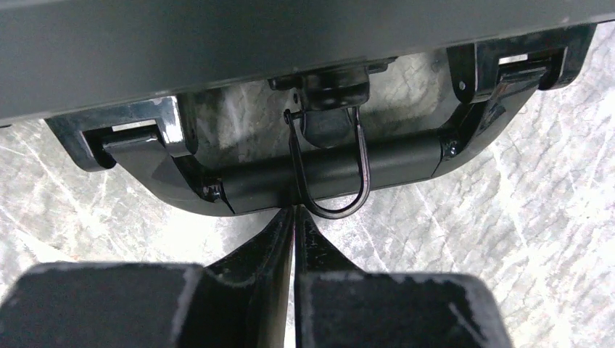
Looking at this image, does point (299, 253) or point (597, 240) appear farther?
point (597, 240)

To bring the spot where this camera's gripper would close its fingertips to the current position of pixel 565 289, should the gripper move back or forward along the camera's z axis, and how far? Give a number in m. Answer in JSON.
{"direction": "forward", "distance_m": 0.034}

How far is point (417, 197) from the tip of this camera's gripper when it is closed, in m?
0.062

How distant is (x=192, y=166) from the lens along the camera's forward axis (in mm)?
116

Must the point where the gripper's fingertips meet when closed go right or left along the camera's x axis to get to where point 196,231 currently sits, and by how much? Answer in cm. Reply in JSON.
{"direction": "left", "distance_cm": 4.7}

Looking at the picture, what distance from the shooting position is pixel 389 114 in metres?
0.143

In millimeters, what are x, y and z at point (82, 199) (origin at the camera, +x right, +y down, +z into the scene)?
(-102, 11, 141)

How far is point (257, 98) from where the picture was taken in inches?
5.30

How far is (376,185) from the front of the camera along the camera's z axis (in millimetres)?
134

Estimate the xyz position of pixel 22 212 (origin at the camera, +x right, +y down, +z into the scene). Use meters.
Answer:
(-0.129, 0.017, 0.140)

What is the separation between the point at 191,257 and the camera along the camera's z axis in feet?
0.507

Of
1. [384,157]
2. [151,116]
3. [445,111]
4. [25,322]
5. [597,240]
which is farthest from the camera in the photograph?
[597,240]

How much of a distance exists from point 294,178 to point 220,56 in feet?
0.275

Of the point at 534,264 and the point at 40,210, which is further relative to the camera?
the point at 534,264

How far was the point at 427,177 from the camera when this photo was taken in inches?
5.38

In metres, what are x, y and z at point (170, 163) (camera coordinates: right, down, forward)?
(-0.045, -0.004, 0.102)

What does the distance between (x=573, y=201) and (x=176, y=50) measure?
20.5cm

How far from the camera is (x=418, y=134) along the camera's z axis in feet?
0.420

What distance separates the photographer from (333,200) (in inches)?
5.98

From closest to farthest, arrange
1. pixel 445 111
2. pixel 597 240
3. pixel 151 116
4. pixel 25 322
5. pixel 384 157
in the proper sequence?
pixel 25 322, pixel 151 116, pixel 384 157, pixel 445 111, pixel 597 240

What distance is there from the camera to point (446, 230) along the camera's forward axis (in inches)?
6.44

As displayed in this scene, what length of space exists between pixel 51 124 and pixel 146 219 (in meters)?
0.073

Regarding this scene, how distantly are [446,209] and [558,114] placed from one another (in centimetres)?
7.0

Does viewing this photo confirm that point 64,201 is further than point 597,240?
No

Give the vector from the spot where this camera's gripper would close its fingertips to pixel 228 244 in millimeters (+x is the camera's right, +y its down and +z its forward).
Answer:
(-32, 16, 5)

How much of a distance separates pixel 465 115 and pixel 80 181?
0.538 feet
